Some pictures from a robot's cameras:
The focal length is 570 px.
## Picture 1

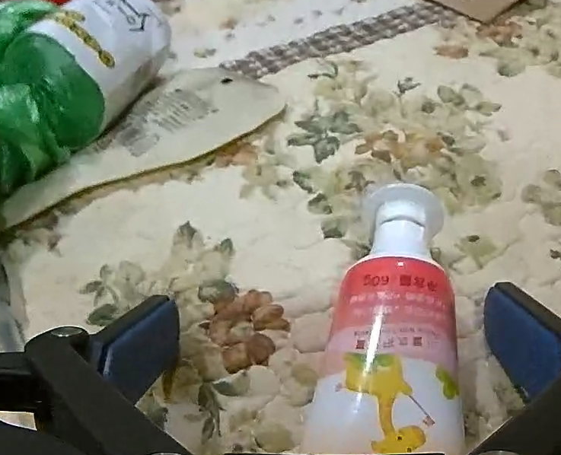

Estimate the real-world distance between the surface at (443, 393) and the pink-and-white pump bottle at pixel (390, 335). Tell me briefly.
Close to 1.8 cm.
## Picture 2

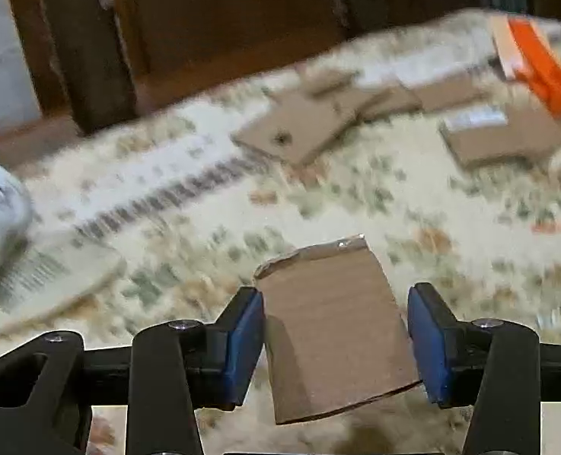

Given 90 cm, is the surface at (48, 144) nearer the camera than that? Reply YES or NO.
YES
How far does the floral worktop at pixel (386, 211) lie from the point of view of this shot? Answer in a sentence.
The camera is 31.4 cm from the floral worktop at pixel (386, 211).
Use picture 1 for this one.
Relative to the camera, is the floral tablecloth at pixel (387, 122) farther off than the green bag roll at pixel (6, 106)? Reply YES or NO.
YES
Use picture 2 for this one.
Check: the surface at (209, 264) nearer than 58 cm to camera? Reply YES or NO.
YES
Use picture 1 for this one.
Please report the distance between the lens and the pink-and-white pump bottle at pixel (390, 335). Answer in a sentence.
The pink-and-white pump bottle at pixel (390, 335) sits about 12.6 cm away.
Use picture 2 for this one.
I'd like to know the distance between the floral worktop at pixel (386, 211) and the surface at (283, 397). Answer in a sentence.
They're about 18.7 cm apart.
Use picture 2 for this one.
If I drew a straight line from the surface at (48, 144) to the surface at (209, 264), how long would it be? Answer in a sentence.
They're about 28.7 cm apart.
